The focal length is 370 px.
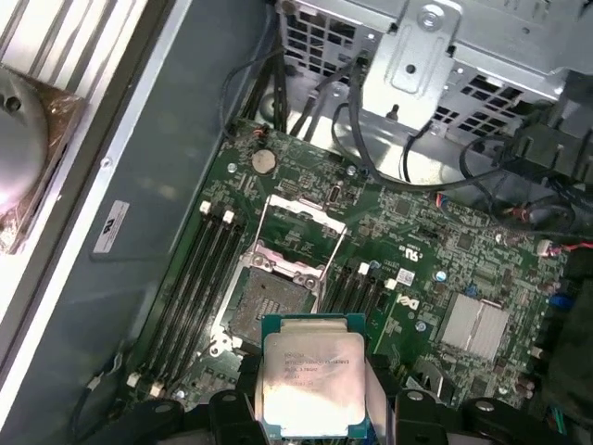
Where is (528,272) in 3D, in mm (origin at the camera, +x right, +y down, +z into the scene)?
(193, 37, 300)

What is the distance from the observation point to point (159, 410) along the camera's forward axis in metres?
0.103

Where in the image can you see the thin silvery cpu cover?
(306, 211)

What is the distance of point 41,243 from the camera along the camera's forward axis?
0.159 meters

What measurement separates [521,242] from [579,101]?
0.119m

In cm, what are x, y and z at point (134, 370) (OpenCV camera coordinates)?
(-12.9, 11.6, 29.6)

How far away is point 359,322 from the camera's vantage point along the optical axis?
16.8 cm

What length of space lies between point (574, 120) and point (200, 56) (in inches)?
9.29

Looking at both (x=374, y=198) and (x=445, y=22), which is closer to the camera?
(x=445, y=22)

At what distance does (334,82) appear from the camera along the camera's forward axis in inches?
12.77

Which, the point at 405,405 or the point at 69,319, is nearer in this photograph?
the point at 405,405

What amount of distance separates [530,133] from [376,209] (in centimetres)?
12.0

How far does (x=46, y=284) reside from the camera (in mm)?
159

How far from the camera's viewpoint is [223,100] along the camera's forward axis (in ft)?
0.912

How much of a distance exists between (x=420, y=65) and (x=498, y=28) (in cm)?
5.7

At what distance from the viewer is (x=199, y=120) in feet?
0.842

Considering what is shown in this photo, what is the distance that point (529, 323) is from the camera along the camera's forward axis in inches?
11.73
